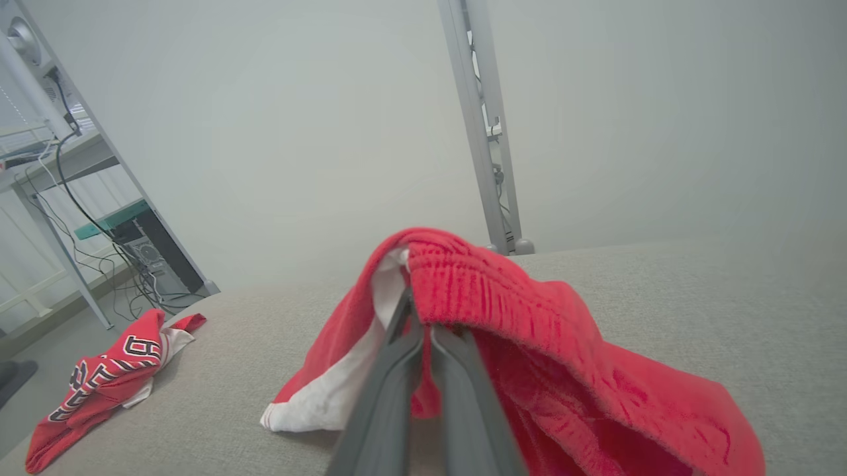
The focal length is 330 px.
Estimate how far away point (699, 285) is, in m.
0.287
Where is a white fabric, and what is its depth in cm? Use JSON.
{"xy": [177, 338], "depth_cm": 45.2}
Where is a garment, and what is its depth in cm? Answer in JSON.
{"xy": [113, 375], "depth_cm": 35.7}
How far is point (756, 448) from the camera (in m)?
0.164
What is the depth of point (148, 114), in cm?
74.7
